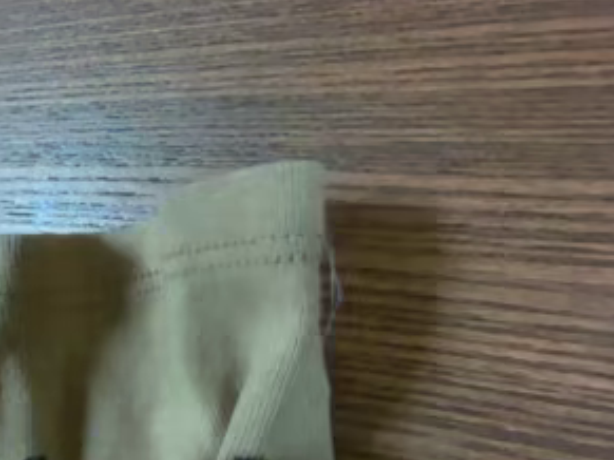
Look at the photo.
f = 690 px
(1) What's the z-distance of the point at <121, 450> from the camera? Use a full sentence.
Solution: The distance between the camera and the point at <121, 450> comes out to 114 mm.
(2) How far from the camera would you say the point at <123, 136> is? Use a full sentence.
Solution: The photo places the point at <123, 136> at a depth of 130 mm.
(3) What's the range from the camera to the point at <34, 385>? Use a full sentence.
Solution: The distance from the camera to the point at <34, 385> is 113 mm.
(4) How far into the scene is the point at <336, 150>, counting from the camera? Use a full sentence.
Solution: The distance between the lens and the point at <336, 150> is 118 mm.
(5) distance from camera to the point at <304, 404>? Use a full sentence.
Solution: The camera sees the point at <304, 404> at a depth of 105 mm.
